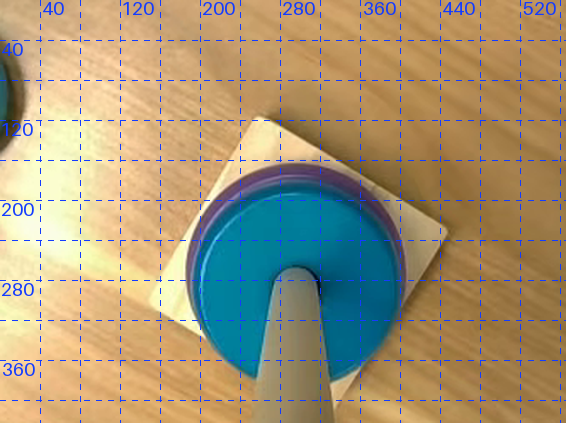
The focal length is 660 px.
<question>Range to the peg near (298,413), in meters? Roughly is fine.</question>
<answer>I'd estimate 0.10 m.</answer>
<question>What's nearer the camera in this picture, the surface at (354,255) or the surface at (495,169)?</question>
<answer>Pretty sure it's the surface at (354,255).</answer>
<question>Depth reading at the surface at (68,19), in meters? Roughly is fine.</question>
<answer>About 0.26 m.</answer>
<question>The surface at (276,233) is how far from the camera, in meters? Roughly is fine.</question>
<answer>The depth is 0.21 m.</answer>
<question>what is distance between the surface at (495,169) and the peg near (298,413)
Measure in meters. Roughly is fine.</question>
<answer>They're about 0.19 m apart.</answer>
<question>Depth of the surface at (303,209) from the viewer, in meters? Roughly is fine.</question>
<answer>It's roughly 0.20 m from the lens.</answer>
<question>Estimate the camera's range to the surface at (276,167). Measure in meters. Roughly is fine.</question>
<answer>Estimated at 0.23 m.</answer>
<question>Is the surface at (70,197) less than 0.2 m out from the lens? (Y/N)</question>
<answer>N</answer>
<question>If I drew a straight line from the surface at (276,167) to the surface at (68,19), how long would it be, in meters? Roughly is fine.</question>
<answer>About 0.11 m apart.</answer>
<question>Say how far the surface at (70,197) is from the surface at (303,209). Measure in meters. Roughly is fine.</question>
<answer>0.11 m or so.</answer>
